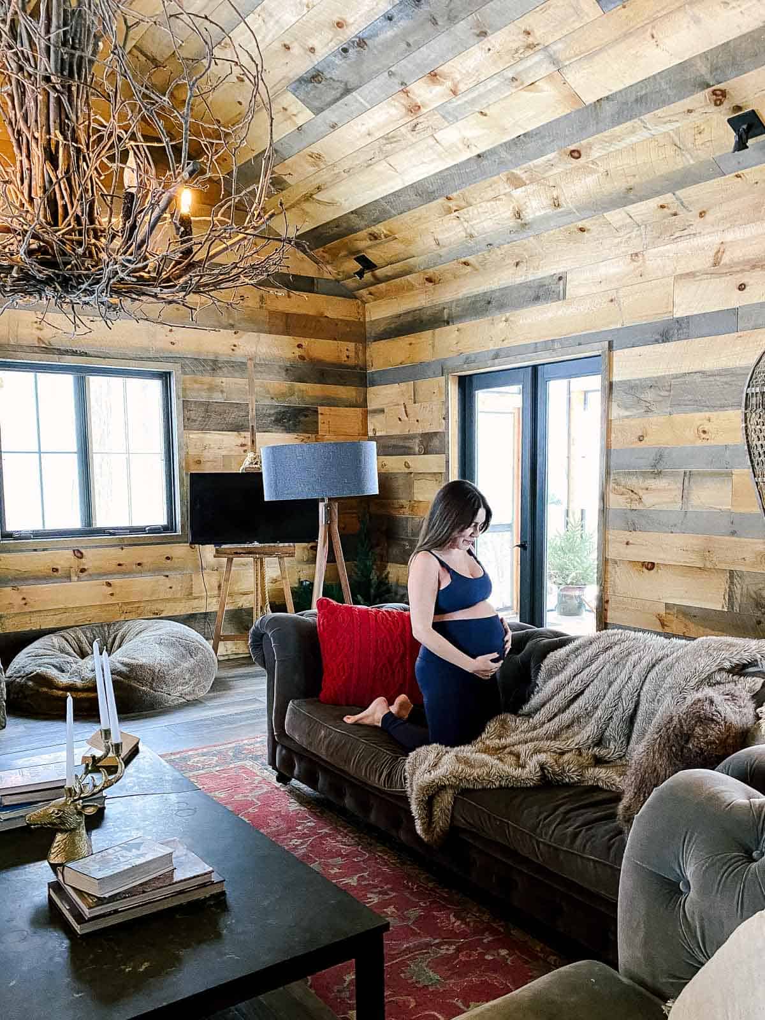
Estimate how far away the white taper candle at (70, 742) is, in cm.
195.2
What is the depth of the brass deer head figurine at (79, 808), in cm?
195.2
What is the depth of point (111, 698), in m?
2.158
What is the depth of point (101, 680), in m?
2.170
